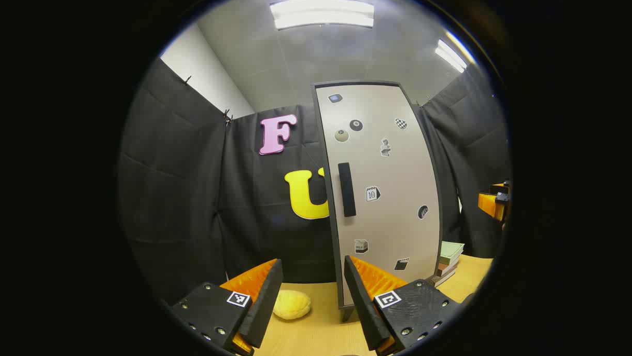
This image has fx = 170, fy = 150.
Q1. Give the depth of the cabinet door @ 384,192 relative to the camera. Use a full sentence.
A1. In camera coordinates, the cabinet door @ 384,192 has a depth of 17.9in.

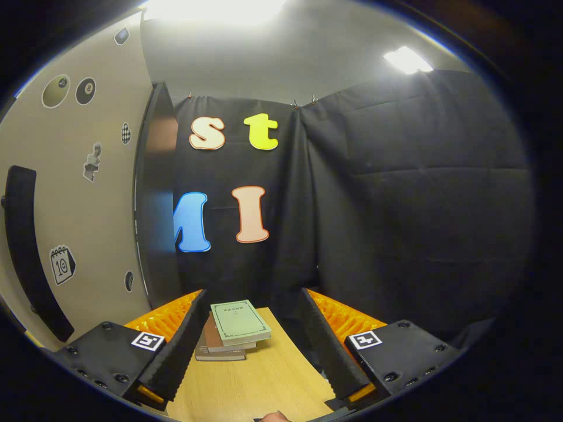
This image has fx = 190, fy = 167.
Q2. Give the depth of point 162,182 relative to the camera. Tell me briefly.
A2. In camera coordinates, point 162,182 has a depth of 17.1in.

